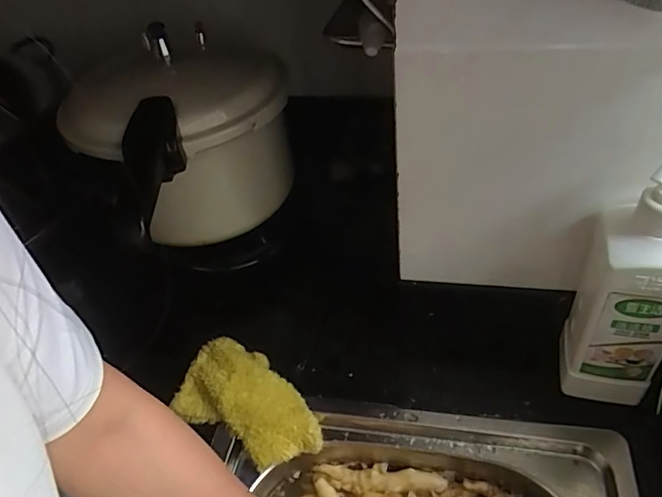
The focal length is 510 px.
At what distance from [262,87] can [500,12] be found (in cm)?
28.7

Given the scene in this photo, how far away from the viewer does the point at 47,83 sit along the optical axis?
0.823 m

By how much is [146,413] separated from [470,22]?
0.390m

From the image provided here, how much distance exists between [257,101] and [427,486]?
1.494 feet

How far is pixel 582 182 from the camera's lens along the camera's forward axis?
443mm

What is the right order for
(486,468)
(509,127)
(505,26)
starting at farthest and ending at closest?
(486,468) → (509,127) → (505,26)

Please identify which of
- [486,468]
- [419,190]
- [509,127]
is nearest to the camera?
[509,127]

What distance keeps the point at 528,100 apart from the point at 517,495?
0.395 meters

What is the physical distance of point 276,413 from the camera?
53.6cm

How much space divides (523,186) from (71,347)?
1.250 ft

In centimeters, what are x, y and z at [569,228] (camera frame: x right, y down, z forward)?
(23.0, -1.9, 48.3)

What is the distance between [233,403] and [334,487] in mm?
143

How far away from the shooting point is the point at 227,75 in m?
0.622

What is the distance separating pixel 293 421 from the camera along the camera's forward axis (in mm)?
532

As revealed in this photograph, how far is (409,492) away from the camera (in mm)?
539

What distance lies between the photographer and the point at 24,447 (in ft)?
0.944

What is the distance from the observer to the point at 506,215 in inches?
19.10

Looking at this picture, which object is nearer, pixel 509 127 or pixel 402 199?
pixel 509 127

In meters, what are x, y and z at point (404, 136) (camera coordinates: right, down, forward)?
(0.065, -0.099, 0.452)

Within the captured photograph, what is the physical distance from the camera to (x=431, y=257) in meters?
0.535

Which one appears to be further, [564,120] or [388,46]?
[388,46]

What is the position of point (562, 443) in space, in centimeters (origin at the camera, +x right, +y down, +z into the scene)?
(23.3, 19.6, 50.5)

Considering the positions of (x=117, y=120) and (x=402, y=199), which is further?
(x=117, y=120)
